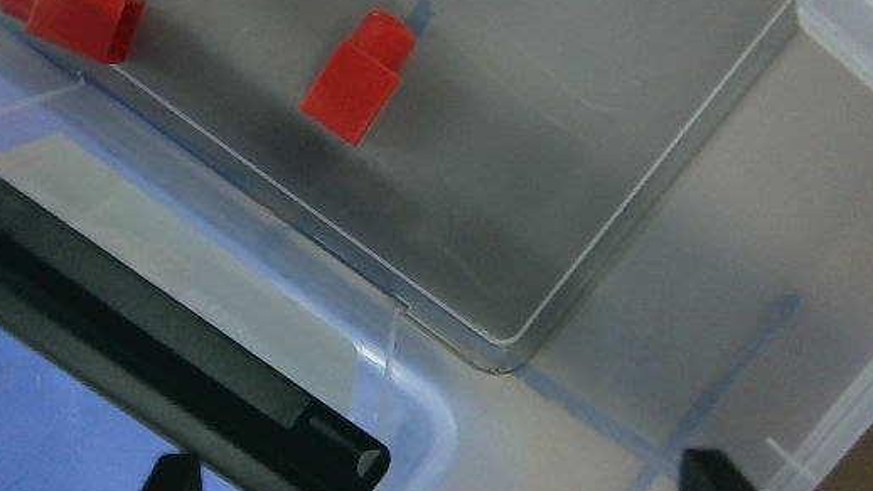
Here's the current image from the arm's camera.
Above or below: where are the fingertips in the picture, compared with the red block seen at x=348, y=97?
Below.
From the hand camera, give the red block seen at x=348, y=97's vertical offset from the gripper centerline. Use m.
0.075 m up.
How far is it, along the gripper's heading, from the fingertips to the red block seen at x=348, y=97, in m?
0.192 m.
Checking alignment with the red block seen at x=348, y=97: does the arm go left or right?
Left.
